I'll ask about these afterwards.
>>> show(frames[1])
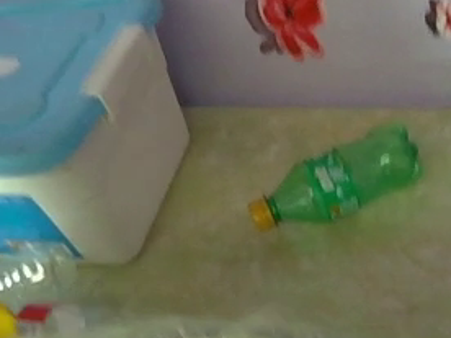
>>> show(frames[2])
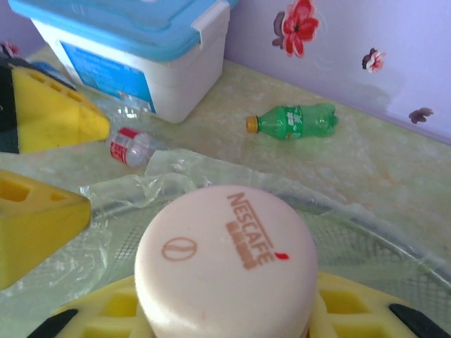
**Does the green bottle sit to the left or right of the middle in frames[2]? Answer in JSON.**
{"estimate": "right"}

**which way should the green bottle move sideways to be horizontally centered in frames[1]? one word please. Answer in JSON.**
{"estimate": "left"}

